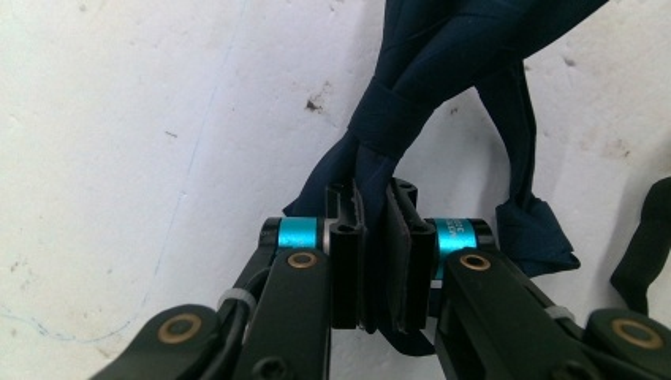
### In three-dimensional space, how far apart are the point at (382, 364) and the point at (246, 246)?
~2.6 inches.

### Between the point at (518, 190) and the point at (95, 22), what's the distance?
~7.0 inches.

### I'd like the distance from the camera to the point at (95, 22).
~5.7 inches.

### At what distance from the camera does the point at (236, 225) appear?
~5.2 inches.

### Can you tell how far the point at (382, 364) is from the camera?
~4.7 inches.

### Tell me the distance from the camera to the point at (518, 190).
~4.0 inches.

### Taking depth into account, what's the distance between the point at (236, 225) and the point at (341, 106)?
~2.3 inches.

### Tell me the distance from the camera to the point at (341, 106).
~5.0 inches.

